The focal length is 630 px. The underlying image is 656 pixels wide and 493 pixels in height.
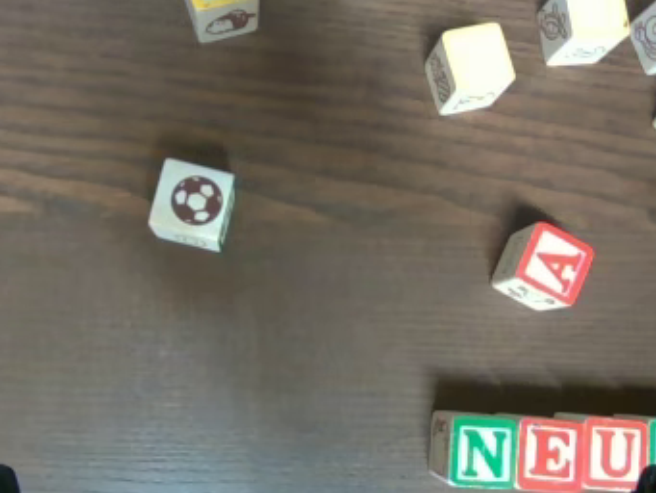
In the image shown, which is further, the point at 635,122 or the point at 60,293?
the point at 635,122

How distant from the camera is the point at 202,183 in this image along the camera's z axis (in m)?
0.265

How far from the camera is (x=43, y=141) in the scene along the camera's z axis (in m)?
0.292

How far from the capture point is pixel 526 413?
297mm

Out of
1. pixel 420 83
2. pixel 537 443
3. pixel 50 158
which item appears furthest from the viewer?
pixel 420 83

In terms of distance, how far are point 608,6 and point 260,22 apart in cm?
16.9

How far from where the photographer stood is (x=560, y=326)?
0.307m

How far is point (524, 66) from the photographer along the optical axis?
13.06 inches

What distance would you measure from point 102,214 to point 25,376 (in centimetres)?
8.0

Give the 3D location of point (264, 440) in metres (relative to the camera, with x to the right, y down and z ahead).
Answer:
(-0.029, 0.088, 0.279)

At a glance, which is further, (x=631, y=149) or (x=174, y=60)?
(x=631, y=149)

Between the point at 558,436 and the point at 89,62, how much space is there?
0.902ft

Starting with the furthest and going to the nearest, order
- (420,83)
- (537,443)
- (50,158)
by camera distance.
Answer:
1. (420,83)
2. (50,158)
3. (537,443)

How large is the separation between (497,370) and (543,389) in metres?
0.025

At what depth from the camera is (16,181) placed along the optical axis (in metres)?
0.286

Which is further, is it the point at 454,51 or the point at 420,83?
the point at 420,83

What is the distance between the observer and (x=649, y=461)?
0.269 m

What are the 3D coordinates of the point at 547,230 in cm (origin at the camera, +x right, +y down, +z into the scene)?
(9.8, -0.7, 28.2)

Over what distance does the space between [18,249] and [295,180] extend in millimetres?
131

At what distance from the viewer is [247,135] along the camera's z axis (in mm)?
305

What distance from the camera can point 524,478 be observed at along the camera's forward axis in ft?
0.855

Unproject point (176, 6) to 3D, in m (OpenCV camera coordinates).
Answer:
(-0.075, -0.118, 0.313)

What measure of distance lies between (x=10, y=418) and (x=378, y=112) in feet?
0.728
